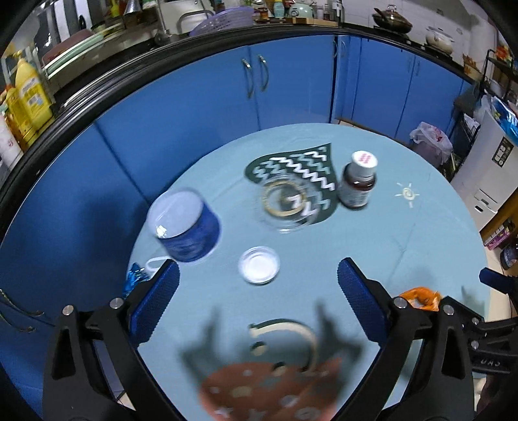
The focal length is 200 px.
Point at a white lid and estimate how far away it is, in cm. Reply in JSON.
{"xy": [259, 263], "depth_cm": 20.8}
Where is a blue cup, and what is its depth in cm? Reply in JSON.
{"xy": [180, 218], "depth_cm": 19.9}
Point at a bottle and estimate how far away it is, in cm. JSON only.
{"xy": [358, 177], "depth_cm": 20.3}
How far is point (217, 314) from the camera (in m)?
0.182
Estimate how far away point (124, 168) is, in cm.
27.2
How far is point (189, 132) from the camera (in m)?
0.360
